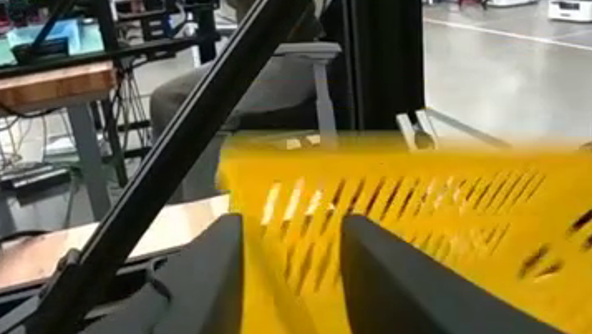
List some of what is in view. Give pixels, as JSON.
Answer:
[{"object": "yellow mesh basket", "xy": [465, 243]}]

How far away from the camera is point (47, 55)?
1.269 m

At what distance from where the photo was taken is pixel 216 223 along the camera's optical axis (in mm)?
98

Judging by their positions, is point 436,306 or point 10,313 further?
point 10,313

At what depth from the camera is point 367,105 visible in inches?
12.62

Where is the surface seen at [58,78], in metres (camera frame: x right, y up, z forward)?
(-0.536, 0.198, 1.163)

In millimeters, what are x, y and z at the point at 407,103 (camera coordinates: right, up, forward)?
(65, 38, 325)

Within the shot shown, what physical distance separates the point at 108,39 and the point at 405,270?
1.360 metres

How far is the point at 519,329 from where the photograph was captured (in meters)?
0.065

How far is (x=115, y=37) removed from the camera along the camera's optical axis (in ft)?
4.291

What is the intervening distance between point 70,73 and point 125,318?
125.2 centimetres

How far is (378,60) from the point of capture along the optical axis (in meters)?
0.312

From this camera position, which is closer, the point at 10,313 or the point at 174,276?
the point at 174,276

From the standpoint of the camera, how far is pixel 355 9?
0.300m

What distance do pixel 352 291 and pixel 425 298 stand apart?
25 mm

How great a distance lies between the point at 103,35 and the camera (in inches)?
51.19
